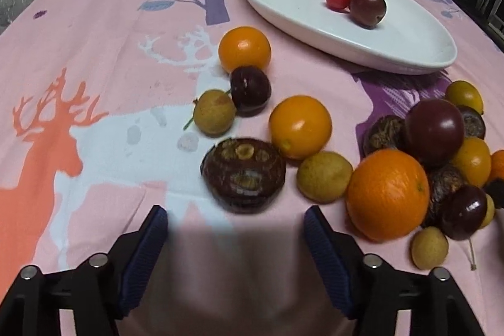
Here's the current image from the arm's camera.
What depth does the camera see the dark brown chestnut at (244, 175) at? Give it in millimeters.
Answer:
Roughly 113 millimeters.
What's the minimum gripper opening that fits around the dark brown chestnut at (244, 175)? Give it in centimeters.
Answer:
Roughly 3.9 centimeters.
